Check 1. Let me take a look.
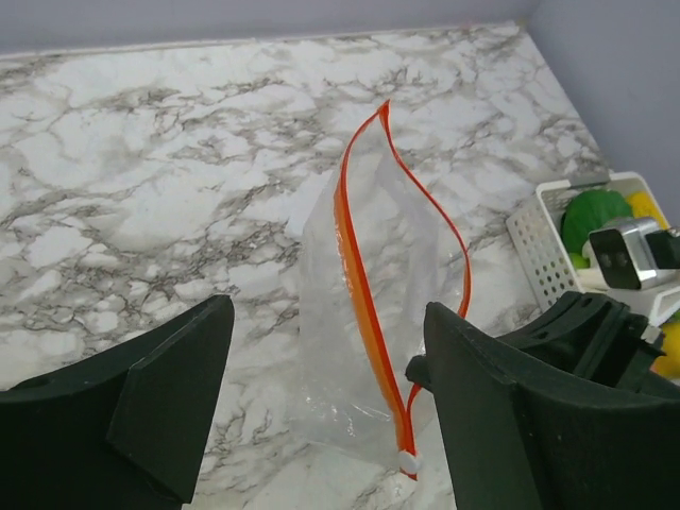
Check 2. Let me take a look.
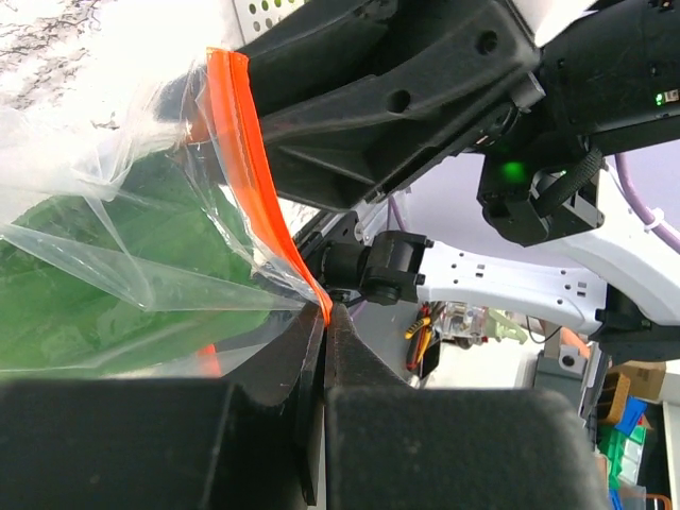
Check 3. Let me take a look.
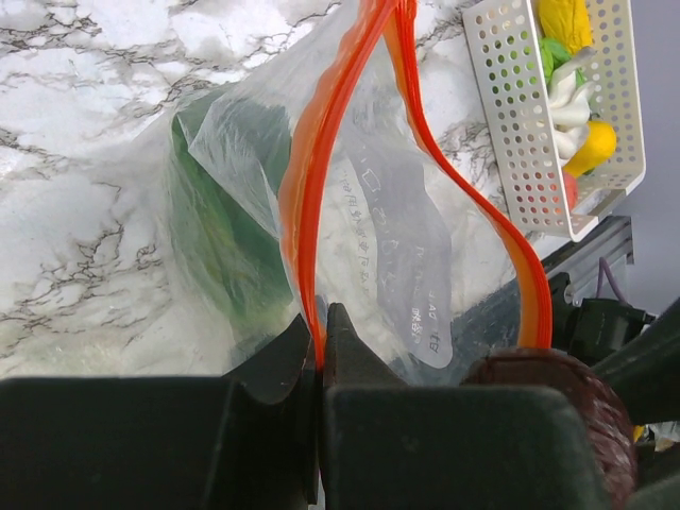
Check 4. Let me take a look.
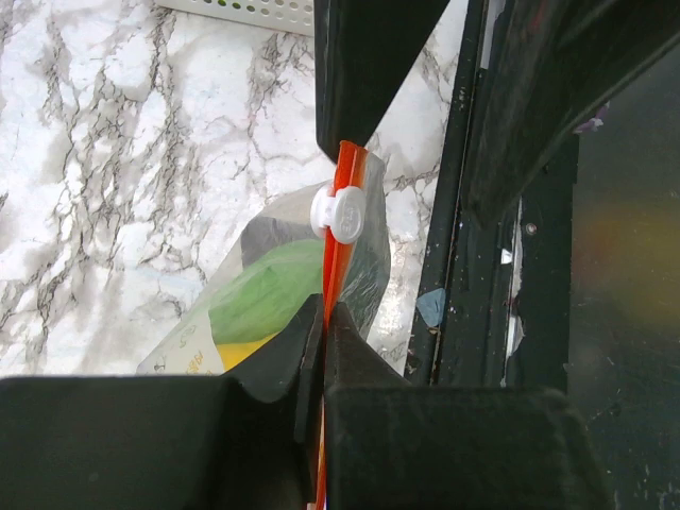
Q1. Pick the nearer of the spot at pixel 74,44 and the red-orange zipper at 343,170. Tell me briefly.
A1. Pretty sure it's the red-orange zipper at 343,170.

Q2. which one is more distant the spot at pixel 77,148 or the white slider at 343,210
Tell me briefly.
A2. Probably the spot at pixel 77,148.

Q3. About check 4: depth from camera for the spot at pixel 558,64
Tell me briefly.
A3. That's 0.076 metres.

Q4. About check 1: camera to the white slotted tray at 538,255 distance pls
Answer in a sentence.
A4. The camera is 0.555 metres from the white slotted tray at 538,255.

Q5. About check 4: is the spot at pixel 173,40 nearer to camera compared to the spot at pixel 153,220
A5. no

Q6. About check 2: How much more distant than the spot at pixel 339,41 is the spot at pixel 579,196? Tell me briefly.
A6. That's about 0.111 metres.

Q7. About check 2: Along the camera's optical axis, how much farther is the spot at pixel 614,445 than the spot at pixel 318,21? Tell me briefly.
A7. About 2.085 metres.

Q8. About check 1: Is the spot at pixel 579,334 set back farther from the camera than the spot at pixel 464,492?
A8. yes

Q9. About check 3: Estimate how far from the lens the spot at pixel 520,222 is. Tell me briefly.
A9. About 0.536 metres from the camera.

